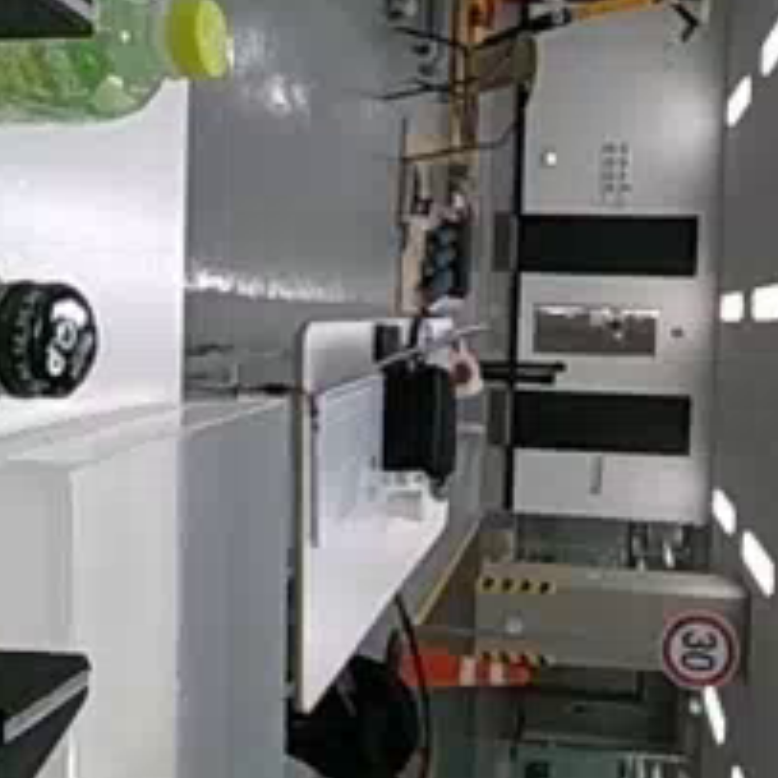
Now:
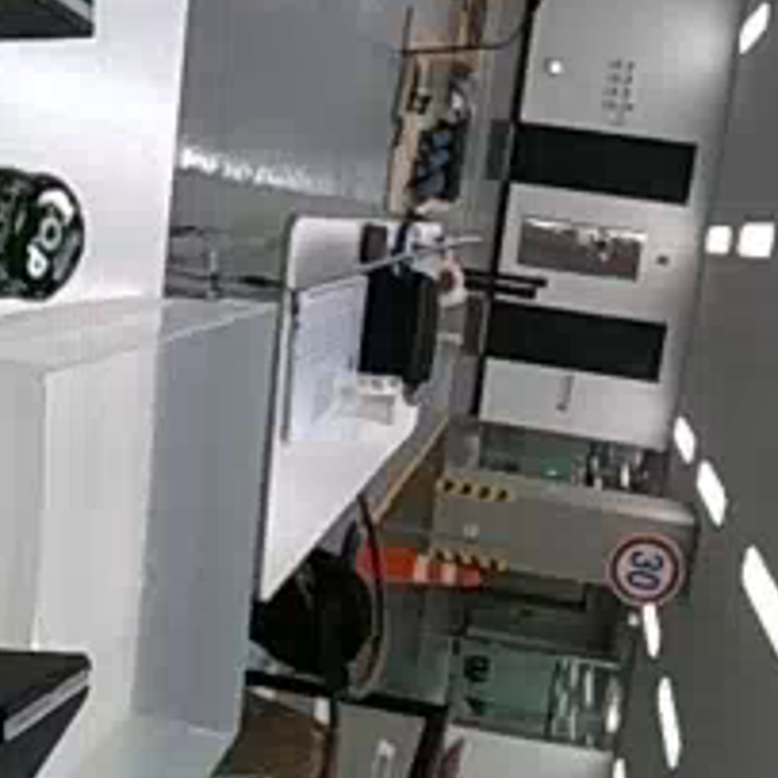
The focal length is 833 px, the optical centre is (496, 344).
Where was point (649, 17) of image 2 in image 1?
[635, 101]
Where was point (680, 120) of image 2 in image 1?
[677, 195]
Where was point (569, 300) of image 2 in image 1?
[589, 382]
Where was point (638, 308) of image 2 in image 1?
[659, 383]
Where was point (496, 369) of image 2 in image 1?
[524, 459]
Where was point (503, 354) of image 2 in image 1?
[531, 443]
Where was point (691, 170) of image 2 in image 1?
[696, 242]
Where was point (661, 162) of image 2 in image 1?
[664, 238]
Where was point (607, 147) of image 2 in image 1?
[609, 228]
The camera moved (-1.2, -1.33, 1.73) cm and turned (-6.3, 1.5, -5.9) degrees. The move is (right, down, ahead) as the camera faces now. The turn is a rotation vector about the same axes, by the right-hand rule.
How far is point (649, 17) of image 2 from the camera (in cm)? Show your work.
In image 1: (635, 101)
Lens distortion: small
Without the rotation = (635, 101) rotated by (6.3, -1.5, 5.9) degrees = (647, 15)
Disparity in x = 647 - 649 = -2 px, too small to triangulate
Estimated depth ≈ 757.5 cm
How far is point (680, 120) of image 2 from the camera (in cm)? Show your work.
In image 1: (677, 195)
Lens distortion: small
Without the rotation = (677, 195) rotated by (6.3, -1.5, 5.9) degrees = (678, 118)
Disparity in x = 678 - 680 = -2 px, too small to triangulate
Estimated depth ≈ 784.7 cm
